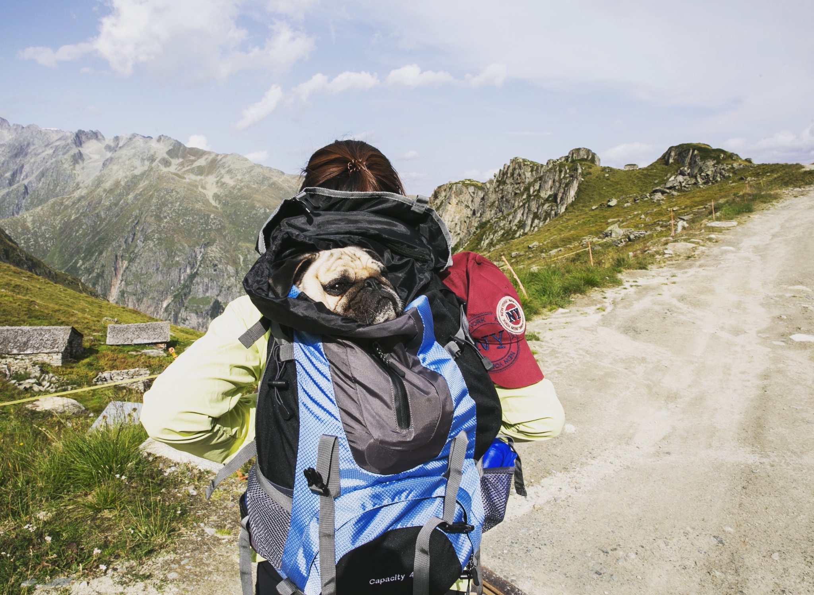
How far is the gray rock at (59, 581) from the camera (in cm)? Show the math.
Edge pixels: (44, 584), (70, 583)
Actual size ≈ 19.5 cm
Size in pixels = √((70 − 44)² + (584 − 583)²) = 26 px
Focal length ≈ 420 px
Depth = focal length × actual size ÷ size in pixels = 420 × 19.5 ÷ 26 = 315.0 cm
